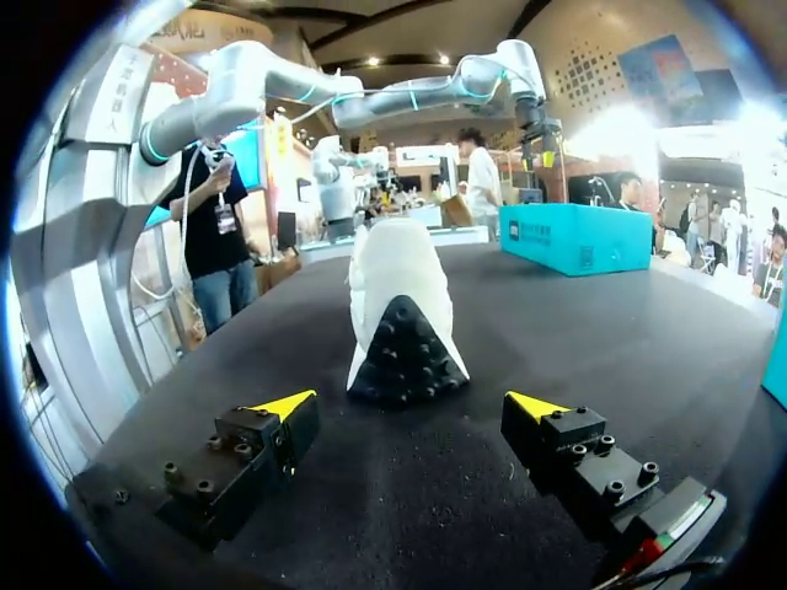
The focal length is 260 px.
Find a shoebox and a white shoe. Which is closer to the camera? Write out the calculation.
Shoebox: at (581, 240), depth ≈ 40.4 cm
White shoe: at (406, 361), depth ≈ 15.7 cm
Comparison: 15.7 < 40.4
Closer: white shoe
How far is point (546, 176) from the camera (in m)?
5.241
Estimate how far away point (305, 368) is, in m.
0.231
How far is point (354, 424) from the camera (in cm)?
15.8
